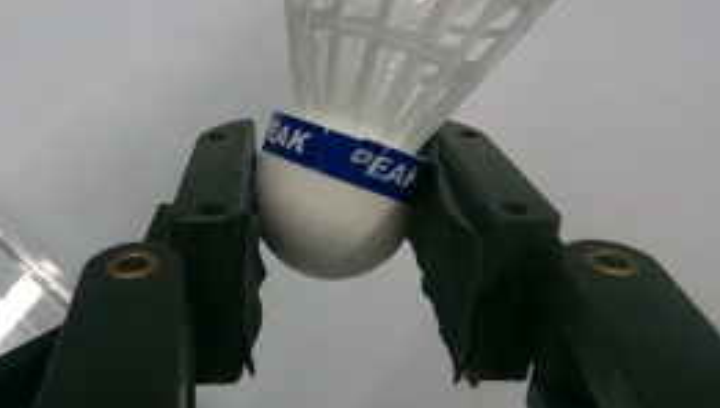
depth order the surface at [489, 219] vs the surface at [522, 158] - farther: The surface at [522, 158].
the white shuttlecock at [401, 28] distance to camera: 3.4 inches.
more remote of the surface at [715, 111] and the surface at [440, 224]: The surface at [715, 111].
